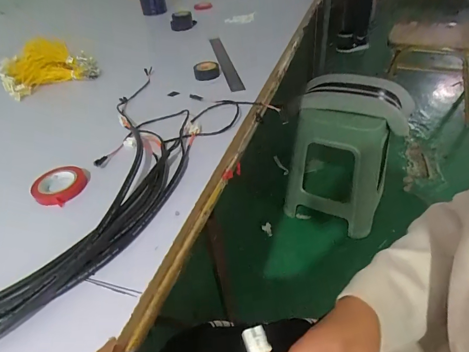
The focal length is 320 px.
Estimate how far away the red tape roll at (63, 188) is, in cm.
38.4
